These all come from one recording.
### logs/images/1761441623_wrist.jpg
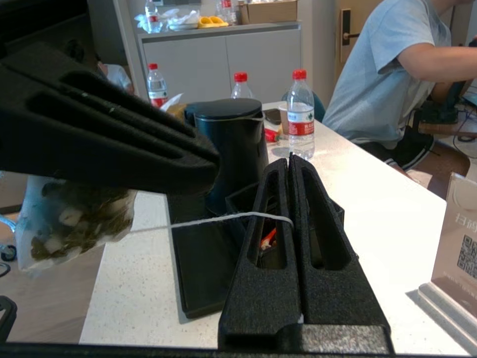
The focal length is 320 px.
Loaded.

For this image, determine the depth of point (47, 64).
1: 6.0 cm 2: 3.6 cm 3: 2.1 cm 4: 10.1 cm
4
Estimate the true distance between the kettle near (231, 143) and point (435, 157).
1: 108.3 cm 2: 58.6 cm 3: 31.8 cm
1
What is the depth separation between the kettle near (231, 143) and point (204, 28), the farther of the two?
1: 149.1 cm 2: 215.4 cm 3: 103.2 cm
1
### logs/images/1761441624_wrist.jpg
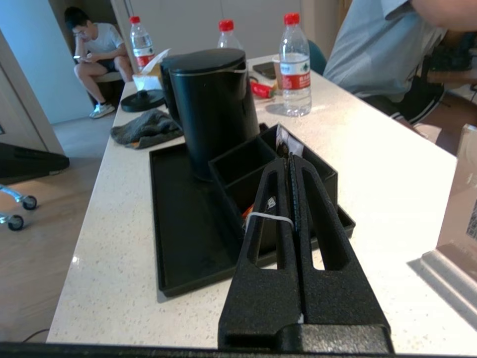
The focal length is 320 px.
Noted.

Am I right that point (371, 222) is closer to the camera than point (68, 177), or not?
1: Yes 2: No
1
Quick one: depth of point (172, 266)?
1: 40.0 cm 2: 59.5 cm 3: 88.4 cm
1
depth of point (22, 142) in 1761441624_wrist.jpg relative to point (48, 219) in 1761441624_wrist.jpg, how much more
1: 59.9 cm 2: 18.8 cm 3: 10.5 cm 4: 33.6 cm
4
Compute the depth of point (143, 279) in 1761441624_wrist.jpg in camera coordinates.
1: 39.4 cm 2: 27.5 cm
1
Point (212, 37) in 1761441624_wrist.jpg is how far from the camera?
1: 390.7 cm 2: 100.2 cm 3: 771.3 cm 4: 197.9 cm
4
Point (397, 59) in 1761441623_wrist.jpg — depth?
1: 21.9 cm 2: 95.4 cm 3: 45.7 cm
2
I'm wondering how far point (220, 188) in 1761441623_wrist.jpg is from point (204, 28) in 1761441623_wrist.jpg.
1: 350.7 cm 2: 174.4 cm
2
